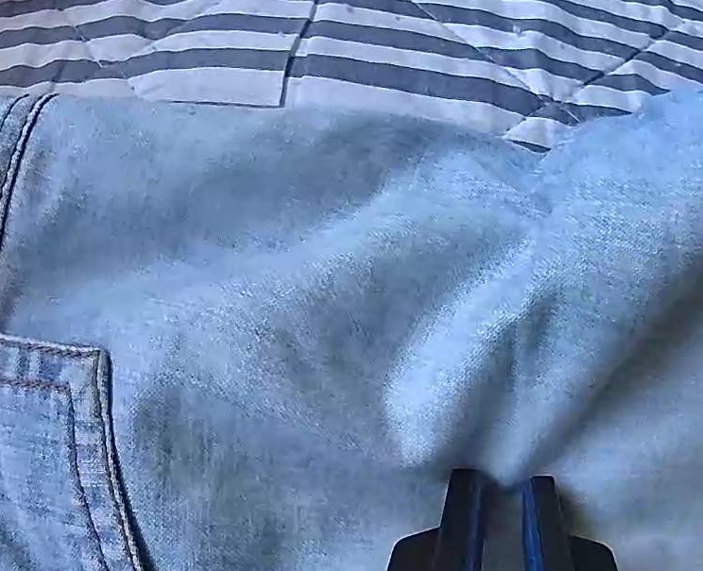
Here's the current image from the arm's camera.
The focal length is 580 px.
What's the 3D distance the surface at <58, 136> to the surface at <611, 55>?
Answer:
Approx. 17.8 cm.
Camera-wise, the surface at <611, 55> or the surface at <21, 362>, which is closer?
Answer:
The surface at <21, 362>.
Range to the surface at <18, 517>?
Answer:
Approx. 9.1 cm.
Estimate how far from the lens the surface at <108, 480> is.
Answer:
Approx. 9.4 cm.
For this image, determine the depth of the surface at <58, 136>.
Answer:
Approx. 11.4 cm.
Please report the distance between the lens and the surface at <339, 383>.
Answer:
Approx. 10.4 cm.
